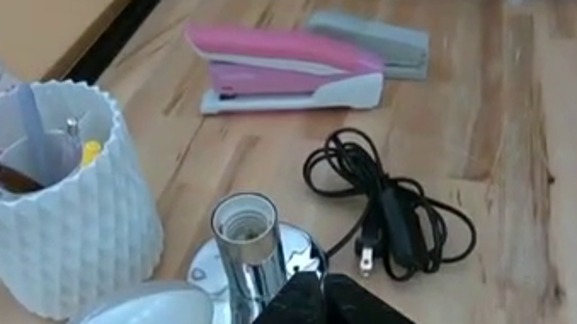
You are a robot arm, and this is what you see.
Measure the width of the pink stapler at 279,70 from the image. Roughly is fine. Approx. 7 centimeters
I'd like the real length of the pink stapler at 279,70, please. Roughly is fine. Approx. 15 centimeters
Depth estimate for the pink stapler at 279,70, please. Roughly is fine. Approx. 48 centimeters
